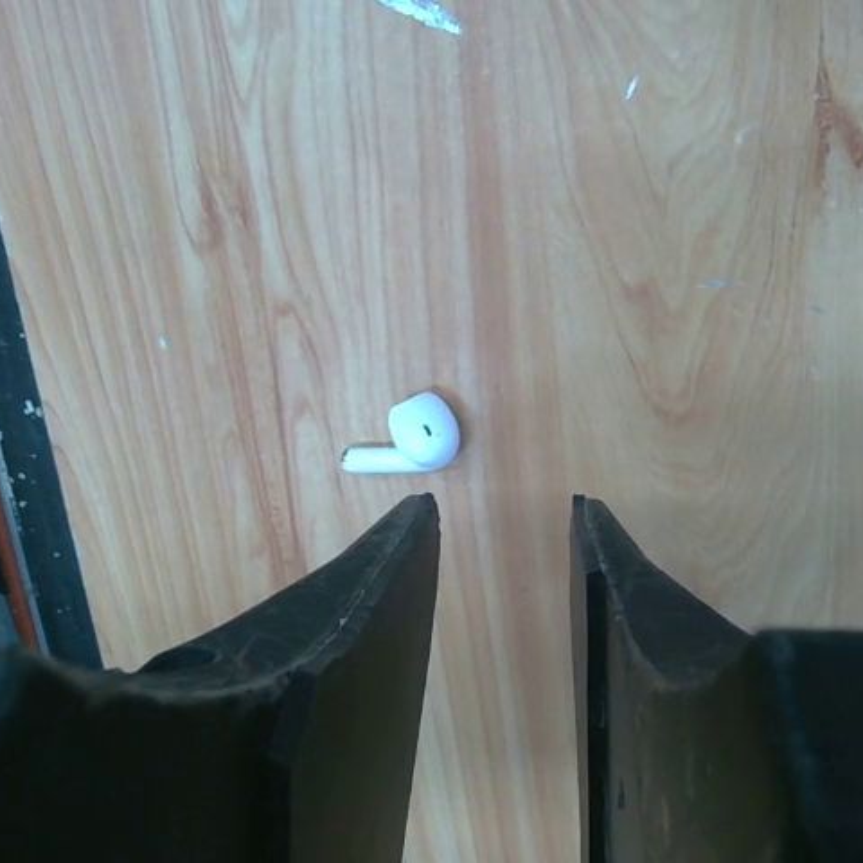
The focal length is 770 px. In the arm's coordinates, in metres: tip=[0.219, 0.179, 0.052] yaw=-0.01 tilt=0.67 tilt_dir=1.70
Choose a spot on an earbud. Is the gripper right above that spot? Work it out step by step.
Earbud: pixel (423, 427)
Where the gripper would land: (519, 466)
Error right in the picture ≈ -0.021 m
Error up in the picture ≈ 0.012 m
Picture right, in the arm's axes = (cos(yaw), sin(yaw)) = (cos(-0.01), sin(-0.01)) = (1.000, -0.010)
Picture up, in the arm's axes = (-sin(yaw), cos(yaw)) = (0.010, 1.000)
Move = error right × picture right + error up × picture up = -0.021 × (1.000, -0.010) + 0.012 × (0.010, 1.000) = (-0.021, 0.012) m
New position = tip + move = (0.219, 0.179) + (-0.021, 0.012) = (0.198, 0.191) m
Length of the move = √((-0.021)² + 0.012²) = 0.024 m
Lined up (within 0.02 m)? 0.024 ≥ 0.02, so no
